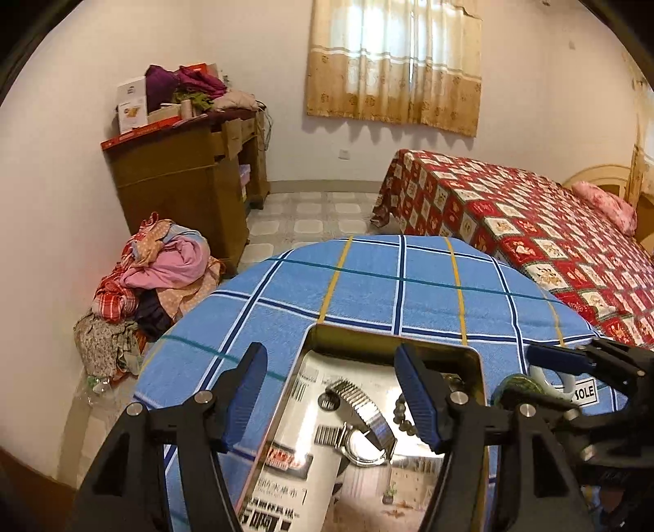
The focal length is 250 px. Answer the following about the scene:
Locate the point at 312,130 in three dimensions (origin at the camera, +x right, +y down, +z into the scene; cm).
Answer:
(-14.3, -123.9, 178.6)

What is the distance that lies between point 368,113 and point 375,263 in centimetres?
185.2

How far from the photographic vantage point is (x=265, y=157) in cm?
187.6

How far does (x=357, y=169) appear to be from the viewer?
2.04 m

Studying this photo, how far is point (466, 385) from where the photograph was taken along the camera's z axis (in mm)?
182

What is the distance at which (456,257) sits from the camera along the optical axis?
0.34 metres

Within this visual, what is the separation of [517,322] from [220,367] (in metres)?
0.34

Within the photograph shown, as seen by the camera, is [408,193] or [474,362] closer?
[474,362]

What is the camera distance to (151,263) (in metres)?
0.83

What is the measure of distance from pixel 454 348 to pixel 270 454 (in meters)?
0.17

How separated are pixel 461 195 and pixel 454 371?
0.62 m

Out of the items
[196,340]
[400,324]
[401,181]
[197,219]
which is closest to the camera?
[196,340]

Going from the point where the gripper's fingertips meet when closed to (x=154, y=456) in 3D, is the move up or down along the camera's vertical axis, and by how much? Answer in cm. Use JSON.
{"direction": "down", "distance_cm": 2.0}

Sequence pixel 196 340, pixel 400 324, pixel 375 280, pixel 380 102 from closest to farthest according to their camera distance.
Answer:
pixel 196 340, pixel 400 324, pixel 375 280, pixel 380 102

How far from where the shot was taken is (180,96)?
2.714 feet

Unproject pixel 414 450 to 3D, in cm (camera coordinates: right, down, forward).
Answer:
(6.7, 13.3, 15.8)

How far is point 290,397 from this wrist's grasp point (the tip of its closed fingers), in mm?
86

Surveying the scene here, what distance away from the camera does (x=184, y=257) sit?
3.001 ft

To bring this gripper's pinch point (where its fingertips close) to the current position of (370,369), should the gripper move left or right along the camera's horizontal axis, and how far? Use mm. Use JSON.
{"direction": "right", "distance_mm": 36}

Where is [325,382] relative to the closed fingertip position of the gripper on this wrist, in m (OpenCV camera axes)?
(-0.004, 0.052, 0.076)

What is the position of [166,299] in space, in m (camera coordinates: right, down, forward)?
(-0.652, 0.068, 0.854)

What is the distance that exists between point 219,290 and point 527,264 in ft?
1.78

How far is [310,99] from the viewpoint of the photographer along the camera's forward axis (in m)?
1.55

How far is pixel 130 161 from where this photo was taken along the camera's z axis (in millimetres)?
762

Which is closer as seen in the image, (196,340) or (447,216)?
(196,340)

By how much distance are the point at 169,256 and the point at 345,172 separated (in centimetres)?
165.2

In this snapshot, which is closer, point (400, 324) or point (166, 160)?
point (400, 324)
